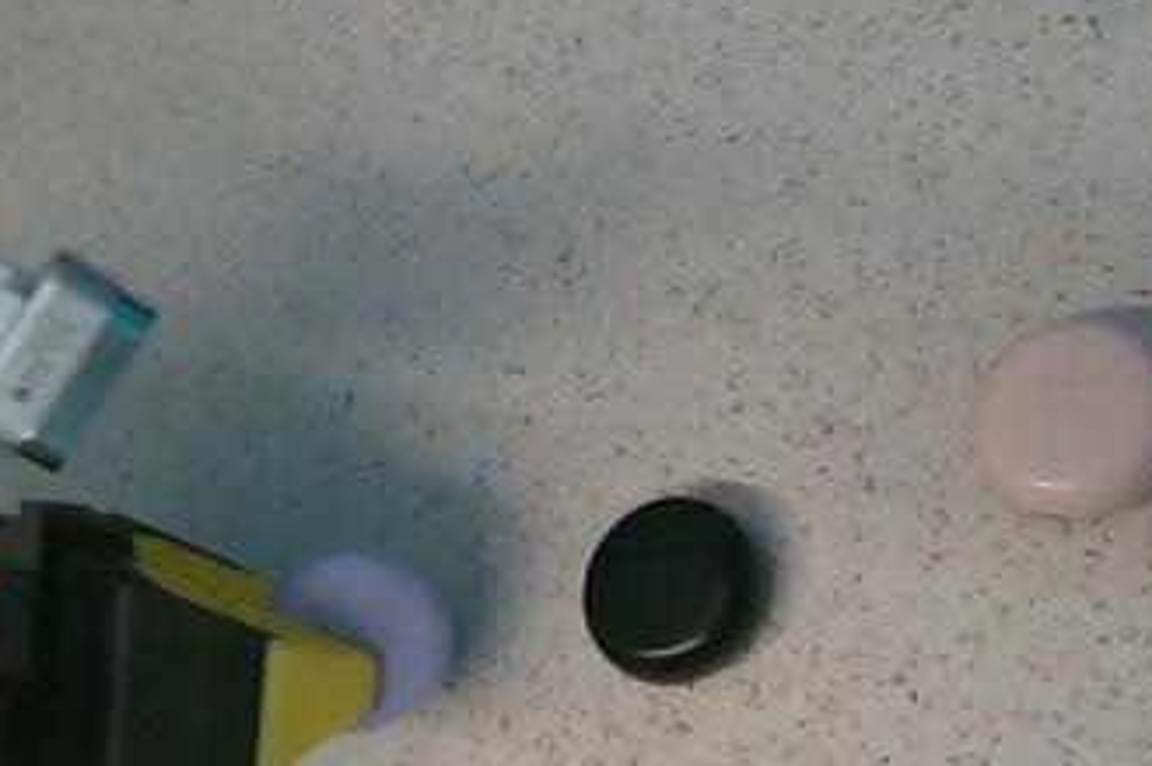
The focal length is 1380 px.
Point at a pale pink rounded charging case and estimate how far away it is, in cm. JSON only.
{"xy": [1083, 410], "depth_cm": 31.7}
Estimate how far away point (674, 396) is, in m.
0.390
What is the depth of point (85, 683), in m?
0.294
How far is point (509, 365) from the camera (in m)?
0.419
